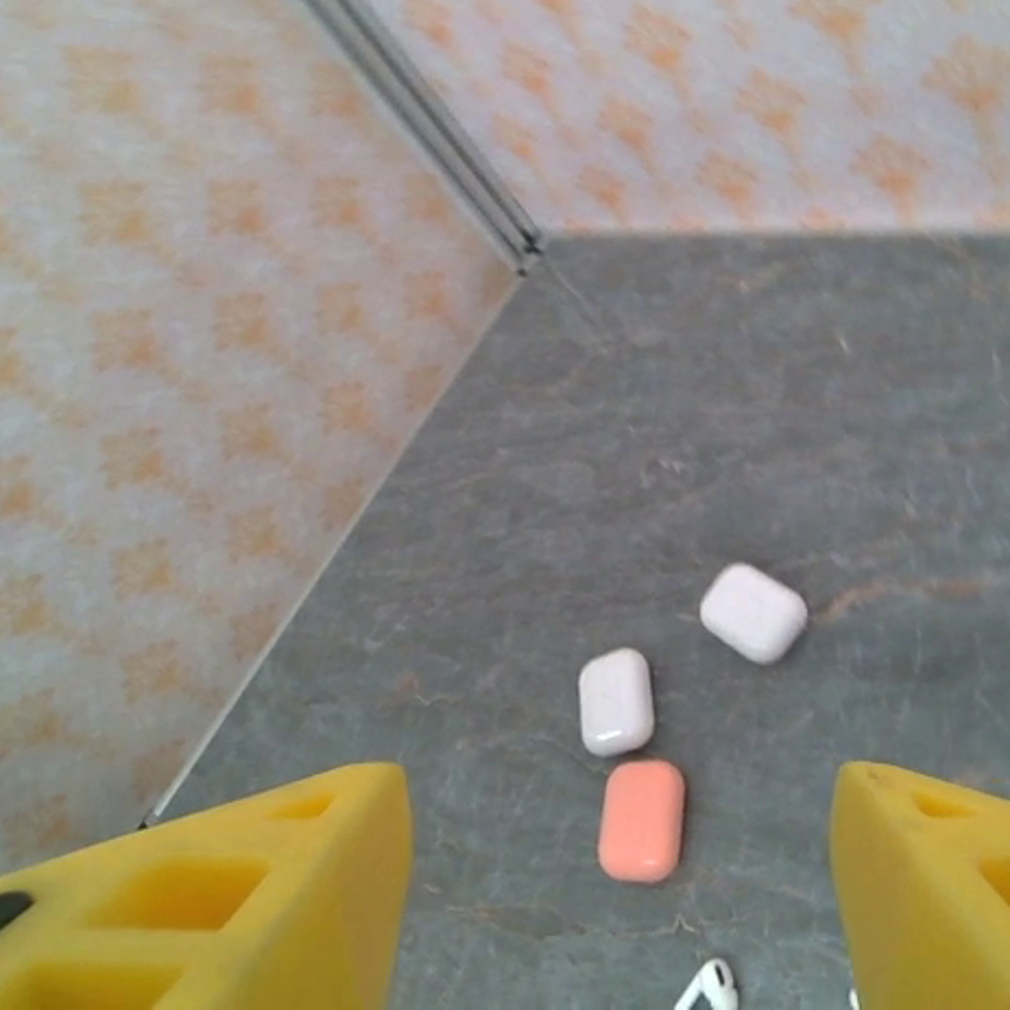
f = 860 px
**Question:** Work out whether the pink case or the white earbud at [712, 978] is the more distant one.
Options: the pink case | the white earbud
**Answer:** the pink case

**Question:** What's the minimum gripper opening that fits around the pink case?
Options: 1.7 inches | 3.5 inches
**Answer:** 1.7 inches

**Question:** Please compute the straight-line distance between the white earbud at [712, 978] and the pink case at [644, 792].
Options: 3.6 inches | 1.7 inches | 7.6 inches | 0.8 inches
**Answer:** 3.6 inches

